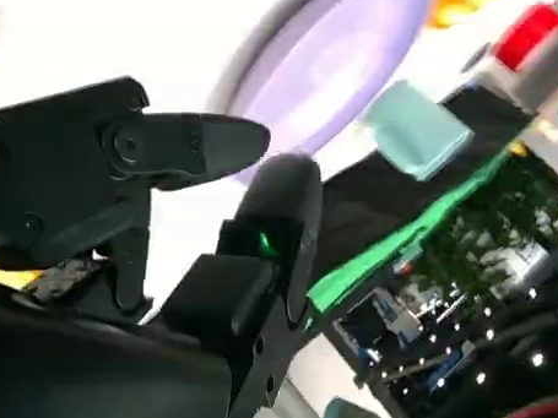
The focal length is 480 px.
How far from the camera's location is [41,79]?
7.75 inches

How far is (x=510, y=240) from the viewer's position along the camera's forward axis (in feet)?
14.11

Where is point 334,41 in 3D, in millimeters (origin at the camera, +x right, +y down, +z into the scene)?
(39, -121, 360)

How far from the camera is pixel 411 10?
379 mm

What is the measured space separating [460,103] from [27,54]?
3.596ft

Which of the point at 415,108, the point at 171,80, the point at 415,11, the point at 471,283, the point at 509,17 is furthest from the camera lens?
the point at 471,283

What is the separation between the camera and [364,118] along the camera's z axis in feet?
1.88

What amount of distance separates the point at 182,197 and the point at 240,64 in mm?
135

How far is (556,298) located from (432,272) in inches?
72.68

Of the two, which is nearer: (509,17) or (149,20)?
(149,20)

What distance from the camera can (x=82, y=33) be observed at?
7.72 inches

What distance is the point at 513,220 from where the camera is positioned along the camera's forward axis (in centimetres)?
416.8

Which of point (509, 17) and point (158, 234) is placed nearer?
point (158, 234)

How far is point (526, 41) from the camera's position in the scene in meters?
0.74

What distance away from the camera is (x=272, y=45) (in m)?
0.28

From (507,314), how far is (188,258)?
19.950ft

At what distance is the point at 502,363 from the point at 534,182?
2.88 m

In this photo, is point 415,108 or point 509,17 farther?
point 509,17

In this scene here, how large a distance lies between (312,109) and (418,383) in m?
6.64

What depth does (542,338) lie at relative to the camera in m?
5.61

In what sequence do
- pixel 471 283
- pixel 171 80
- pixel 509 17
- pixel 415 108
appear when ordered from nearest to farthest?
1. pixel 171 80
2. pixel 415 108
3. pixel 509 17
4. pixel 471 283

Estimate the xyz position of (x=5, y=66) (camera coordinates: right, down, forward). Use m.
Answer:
(-0.106, -0.055, 0.181)

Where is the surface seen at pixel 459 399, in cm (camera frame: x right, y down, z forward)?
(227.4, 241.3, 608.2)
